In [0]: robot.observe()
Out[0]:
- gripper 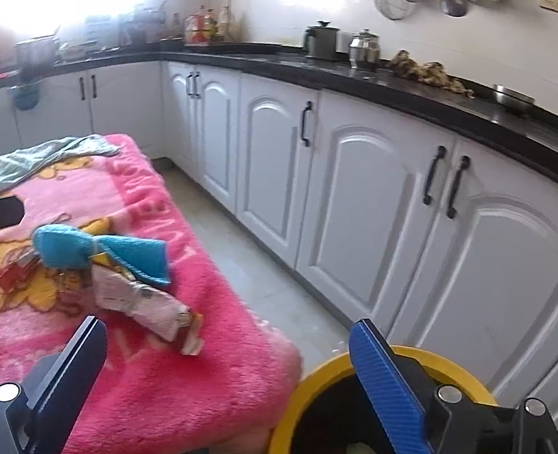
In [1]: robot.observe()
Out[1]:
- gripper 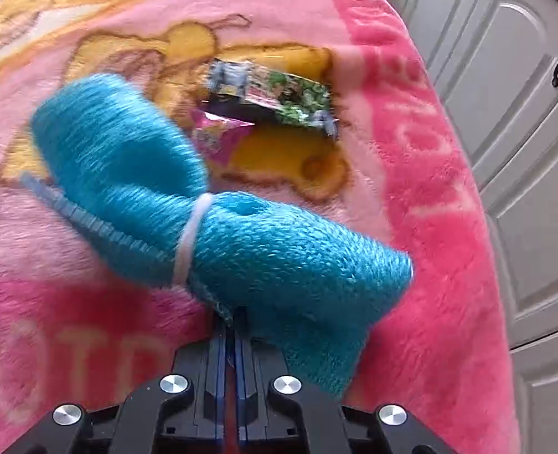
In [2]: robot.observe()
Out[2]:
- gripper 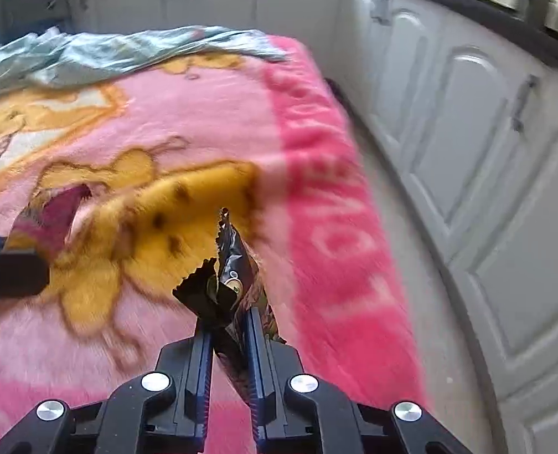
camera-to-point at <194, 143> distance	305 mm
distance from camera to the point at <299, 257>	228 mm
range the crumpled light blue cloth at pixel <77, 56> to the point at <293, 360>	536 mm
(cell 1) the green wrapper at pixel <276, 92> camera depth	191 mm
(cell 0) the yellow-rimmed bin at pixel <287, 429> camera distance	270 mm
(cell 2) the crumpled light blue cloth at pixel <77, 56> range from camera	409 mm
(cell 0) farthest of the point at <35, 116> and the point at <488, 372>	the point at <35, 116>
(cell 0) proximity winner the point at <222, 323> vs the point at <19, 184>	the point at <222, 323>
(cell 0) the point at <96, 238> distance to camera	322 mm
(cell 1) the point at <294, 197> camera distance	170 mm
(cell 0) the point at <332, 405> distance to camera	355 mm
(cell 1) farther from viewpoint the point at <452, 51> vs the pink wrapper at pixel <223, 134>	the point at <452, 51>
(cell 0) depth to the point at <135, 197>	501 mm
